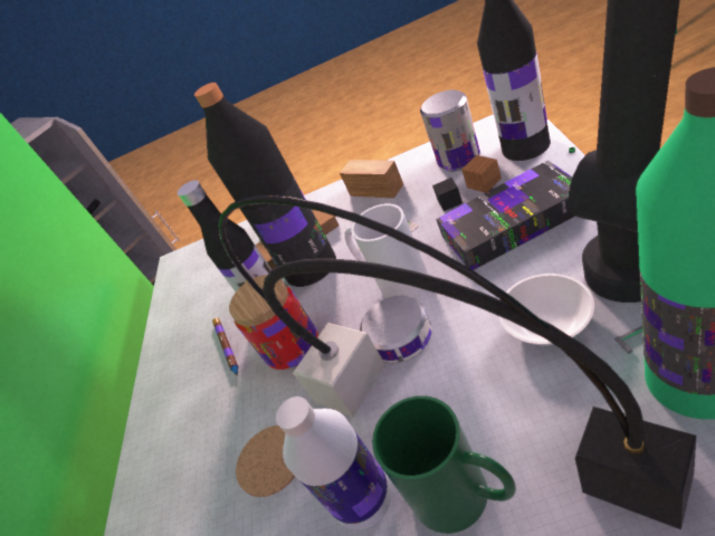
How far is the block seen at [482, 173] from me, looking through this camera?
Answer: 31.7 inches.
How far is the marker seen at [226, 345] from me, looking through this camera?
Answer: 30.7 inches.
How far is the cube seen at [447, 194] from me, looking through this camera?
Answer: 32.1 inches.
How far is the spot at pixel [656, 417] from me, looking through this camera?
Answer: 19.9 inches.
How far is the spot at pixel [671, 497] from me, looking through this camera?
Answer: 15.9 inches.
